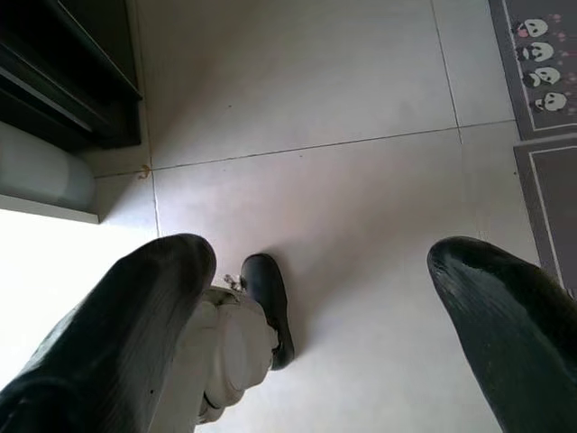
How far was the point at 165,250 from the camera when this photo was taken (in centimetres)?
8.1

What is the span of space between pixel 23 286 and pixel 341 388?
1.947 feet

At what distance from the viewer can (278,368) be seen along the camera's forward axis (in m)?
0.623

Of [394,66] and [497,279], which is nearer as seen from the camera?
[497,279]

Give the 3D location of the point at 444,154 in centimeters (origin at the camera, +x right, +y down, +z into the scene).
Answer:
(28.5, -10.7, 67.7)

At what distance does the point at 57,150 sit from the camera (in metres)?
0.568

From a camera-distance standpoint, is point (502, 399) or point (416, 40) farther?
point (416, 40)

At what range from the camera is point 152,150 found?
2.212 ft

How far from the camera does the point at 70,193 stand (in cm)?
59.0

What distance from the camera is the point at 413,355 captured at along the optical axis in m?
0.641

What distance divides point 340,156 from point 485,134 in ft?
0.907

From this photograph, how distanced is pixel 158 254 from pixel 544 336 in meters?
0.073

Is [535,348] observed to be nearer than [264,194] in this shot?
Yes

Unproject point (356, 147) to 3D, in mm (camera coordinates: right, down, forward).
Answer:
(122, -120, 676)

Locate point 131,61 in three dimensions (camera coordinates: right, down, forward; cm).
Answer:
(-27.7, -26.2, 63.0)

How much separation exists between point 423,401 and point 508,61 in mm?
652

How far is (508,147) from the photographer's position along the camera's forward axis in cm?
68.0

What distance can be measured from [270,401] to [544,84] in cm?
77.8

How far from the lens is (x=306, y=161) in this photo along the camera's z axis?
2.204ft

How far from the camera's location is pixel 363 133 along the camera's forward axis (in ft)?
2.226

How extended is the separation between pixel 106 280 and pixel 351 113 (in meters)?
0.663
